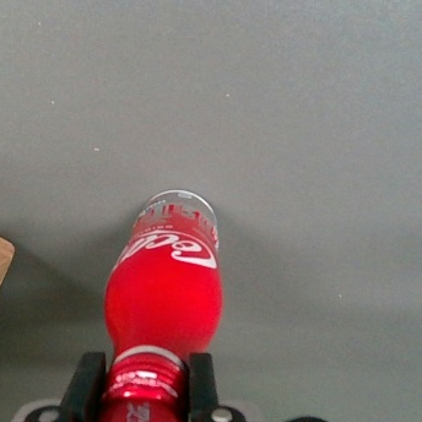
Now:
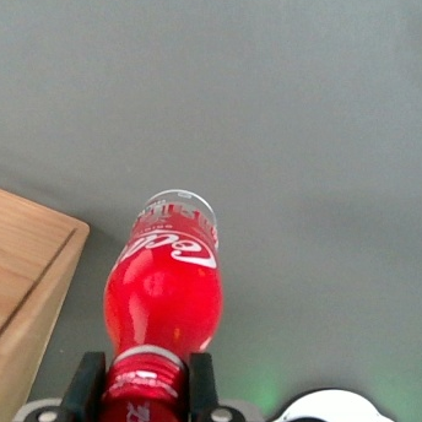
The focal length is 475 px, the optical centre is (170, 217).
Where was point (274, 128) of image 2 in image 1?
[373, 95]
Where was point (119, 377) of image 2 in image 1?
moved
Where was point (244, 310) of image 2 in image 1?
[278, 418]
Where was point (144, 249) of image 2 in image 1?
moved
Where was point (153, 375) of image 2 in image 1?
moved
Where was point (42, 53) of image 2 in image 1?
out of view
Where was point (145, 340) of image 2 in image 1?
moved
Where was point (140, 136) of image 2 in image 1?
[124, 89]
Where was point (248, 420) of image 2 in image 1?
on the gripper
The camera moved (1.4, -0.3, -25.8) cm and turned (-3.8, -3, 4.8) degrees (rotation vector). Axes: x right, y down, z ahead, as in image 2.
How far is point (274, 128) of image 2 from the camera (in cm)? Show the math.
Same point in image 1: (373, 95)
Lens distortion: small
Without the rotation = (373, 95) rotated by (3.8, 3, -4.8) degrees = (395, 39)
Disparity in x = 395 - 274 = 121 px
Pixels from centre = 395 - 170 = 225 px
Depth = (focal length × move right - pixels from centre × move ahead) / disparity = (475 × 1.4 - 225 × (-25.8)) / 121 = (665 - (-5805)) / 121 = 6470 / 121 = 53.5 cm
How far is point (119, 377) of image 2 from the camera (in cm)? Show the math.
Same point in image 1: it moved, so can't triangulate
Estimated depth ≈ 13.4 cm
